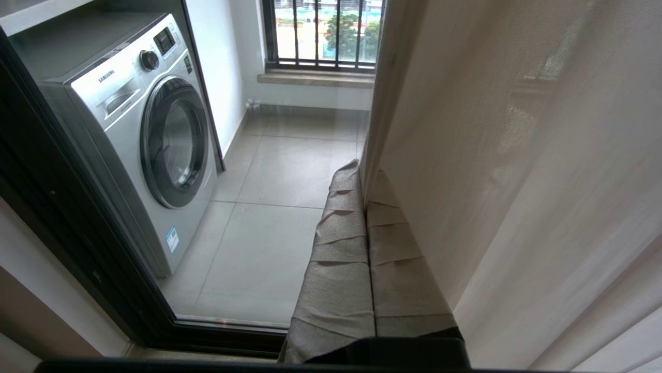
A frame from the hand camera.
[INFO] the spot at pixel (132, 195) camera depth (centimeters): 89
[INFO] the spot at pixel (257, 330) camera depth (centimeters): 100
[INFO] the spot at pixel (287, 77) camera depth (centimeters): 172
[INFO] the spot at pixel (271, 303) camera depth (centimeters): 112
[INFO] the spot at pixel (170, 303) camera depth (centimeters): 113
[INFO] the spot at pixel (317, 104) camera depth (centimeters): 181
